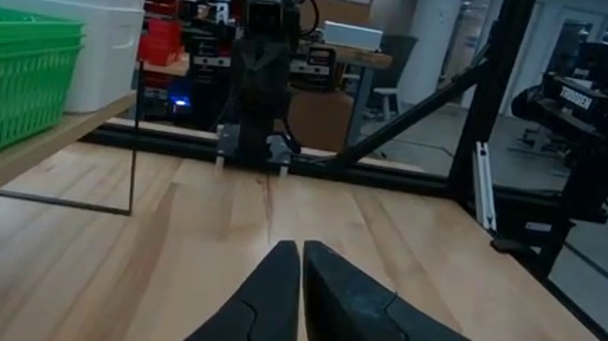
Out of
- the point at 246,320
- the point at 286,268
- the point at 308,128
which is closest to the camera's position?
the point at 246,320

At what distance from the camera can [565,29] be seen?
201.75 inches

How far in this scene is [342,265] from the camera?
0.296 feet

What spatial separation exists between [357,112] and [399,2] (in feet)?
9.473

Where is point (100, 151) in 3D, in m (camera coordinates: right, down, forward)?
(-0.330, -0.031, 0.705)

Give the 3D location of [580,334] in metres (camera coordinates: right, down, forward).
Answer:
(0.286, 0.171, 0.481)

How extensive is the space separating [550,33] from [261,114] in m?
5.368

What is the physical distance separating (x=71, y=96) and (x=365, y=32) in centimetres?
234.2

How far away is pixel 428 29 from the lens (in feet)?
16.582

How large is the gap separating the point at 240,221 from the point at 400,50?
3748 mm

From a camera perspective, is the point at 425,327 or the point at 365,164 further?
the point at 365,164

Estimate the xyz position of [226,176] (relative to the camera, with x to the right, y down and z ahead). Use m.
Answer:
(-0.124, 0.010, 0.710)

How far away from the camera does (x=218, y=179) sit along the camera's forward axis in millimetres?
689

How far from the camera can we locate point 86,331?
0.325 metres

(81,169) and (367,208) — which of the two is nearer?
(81,169)

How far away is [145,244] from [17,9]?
0.255m

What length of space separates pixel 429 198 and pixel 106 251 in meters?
0.562

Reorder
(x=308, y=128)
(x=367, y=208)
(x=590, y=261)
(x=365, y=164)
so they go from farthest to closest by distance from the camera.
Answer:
(x=590, y=261) > (x=308, y=128) > (x=365, y=164) > (x=367, y=208)

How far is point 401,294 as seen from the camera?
48.2 centimetres

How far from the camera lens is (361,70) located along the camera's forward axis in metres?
2.623

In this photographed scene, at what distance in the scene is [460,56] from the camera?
5.109 m

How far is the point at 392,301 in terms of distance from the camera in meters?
0.075

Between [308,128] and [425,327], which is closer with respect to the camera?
[425,327]
